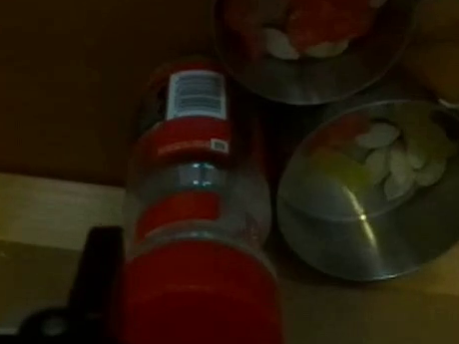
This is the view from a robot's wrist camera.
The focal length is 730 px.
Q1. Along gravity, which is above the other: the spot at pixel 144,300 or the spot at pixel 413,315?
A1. The spot at pixel 144,300.

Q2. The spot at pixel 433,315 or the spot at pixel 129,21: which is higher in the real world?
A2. The spot at pixel 433,315.

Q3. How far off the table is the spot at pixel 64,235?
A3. Around 3.8 centimeters.

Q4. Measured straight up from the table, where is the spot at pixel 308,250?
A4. Around 4.0 centimeters.

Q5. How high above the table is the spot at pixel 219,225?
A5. Around 9.7 centimeters.

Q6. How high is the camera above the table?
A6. Around 26.1 centimeters.

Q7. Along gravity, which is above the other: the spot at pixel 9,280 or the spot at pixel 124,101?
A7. The spot at pixel 9,280.

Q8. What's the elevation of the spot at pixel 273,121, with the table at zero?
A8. Around 2.2 centimeters.

